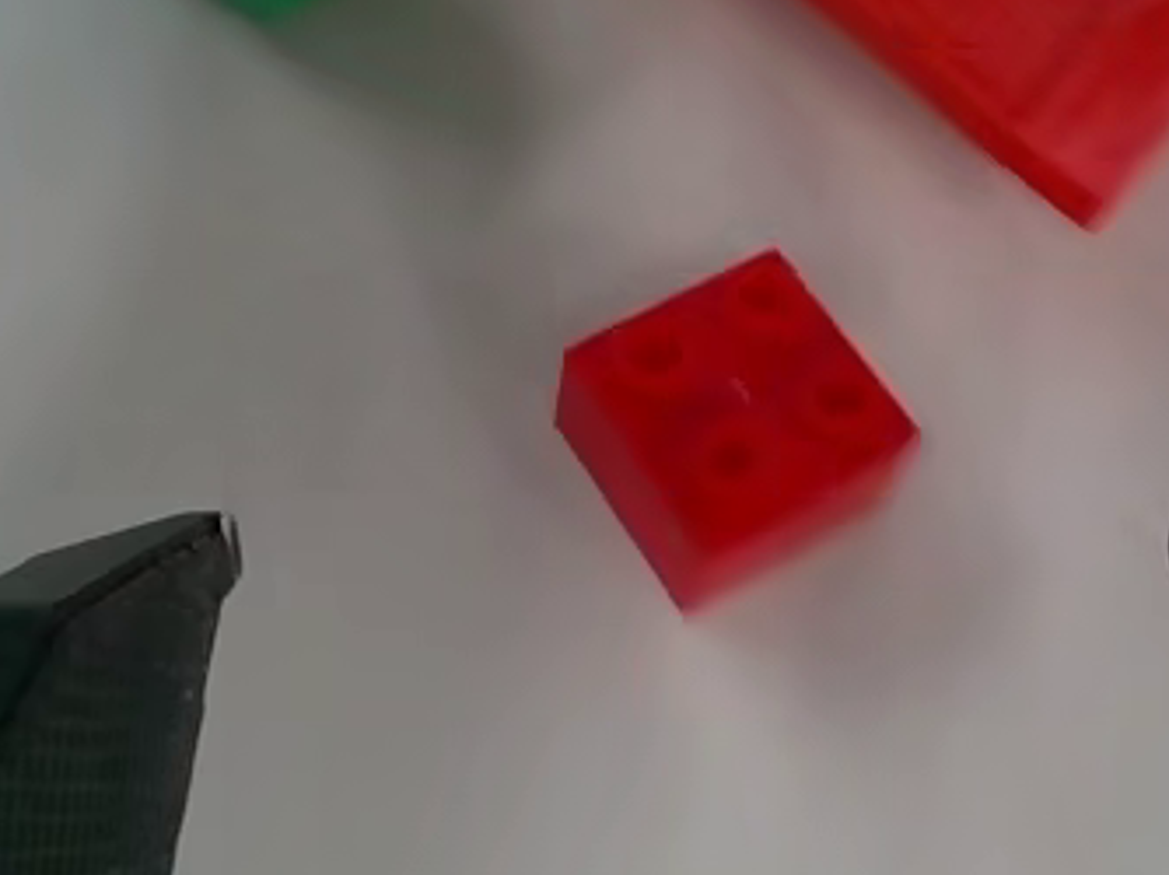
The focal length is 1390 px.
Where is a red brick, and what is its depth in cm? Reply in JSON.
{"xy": [729, 418], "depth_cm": 16.5}
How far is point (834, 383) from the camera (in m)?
0.169
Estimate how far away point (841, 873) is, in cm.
16.6
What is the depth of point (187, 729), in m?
0.093
